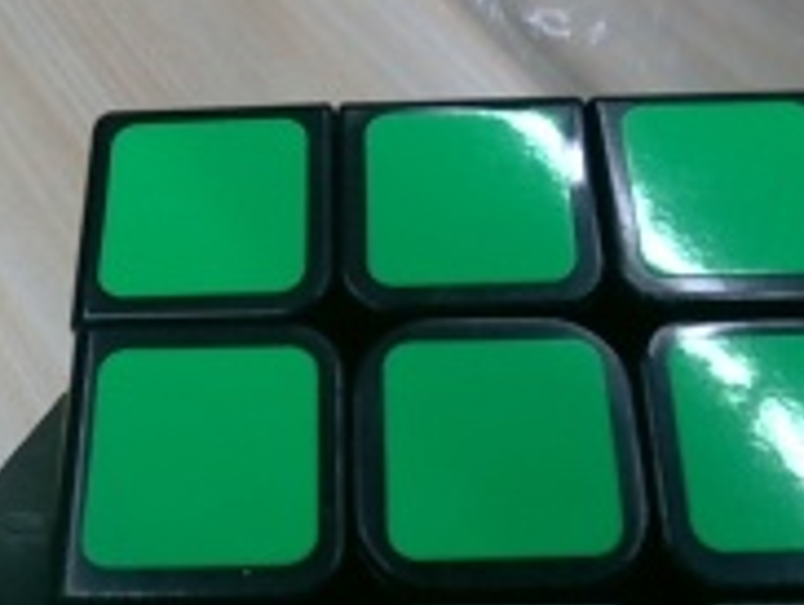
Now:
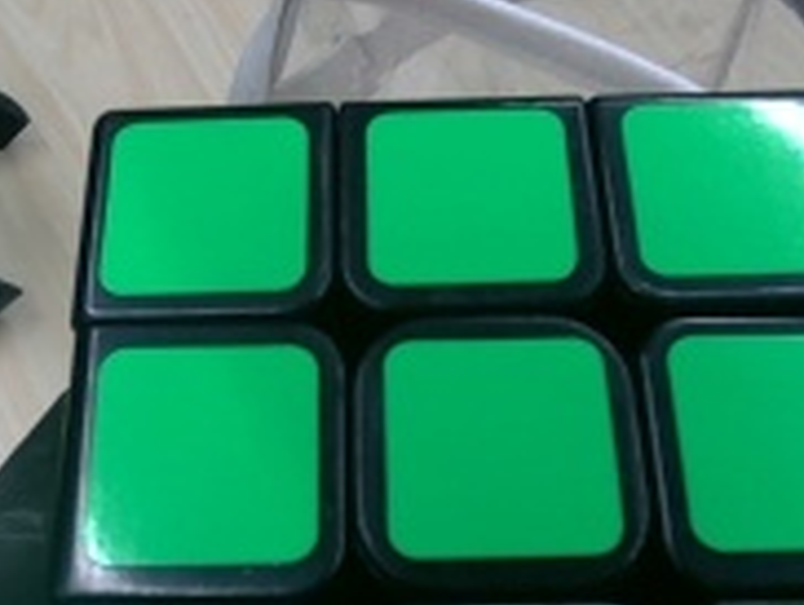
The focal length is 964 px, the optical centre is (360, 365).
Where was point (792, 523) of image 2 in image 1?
moved
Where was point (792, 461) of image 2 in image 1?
moved
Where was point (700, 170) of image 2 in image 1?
moved
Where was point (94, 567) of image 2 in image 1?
moved
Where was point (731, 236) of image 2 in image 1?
moved
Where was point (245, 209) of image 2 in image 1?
moved
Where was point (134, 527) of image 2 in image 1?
moved
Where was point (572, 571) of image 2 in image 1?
on the gripper
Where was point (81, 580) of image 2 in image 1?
moved
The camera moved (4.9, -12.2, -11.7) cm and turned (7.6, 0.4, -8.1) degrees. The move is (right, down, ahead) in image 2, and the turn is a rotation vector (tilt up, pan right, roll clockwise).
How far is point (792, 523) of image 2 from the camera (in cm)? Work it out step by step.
Same point in image 1: it moved, so can't triangulate
Depth ≈ 6.2 cm
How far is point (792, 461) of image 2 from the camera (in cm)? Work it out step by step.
Same point in image 1: it moved, so can't triangulate
Depth ≈ 6.3 cm
